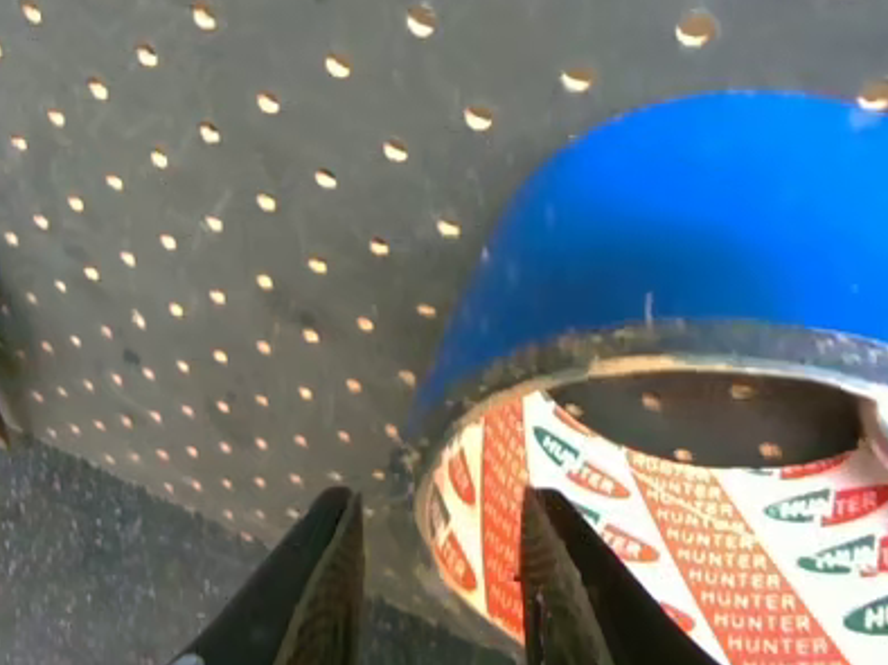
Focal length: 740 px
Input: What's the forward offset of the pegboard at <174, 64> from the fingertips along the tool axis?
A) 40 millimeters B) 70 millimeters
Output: B
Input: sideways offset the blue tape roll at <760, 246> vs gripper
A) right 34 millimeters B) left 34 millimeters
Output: A
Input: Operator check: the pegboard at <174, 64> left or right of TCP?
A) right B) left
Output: B
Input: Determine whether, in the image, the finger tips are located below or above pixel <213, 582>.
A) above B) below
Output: A
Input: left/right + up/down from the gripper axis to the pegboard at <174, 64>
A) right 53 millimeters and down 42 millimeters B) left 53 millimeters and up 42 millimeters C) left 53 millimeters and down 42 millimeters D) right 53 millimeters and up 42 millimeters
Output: B
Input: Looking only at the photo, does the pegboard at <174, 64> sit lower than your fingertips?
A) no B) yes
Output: A
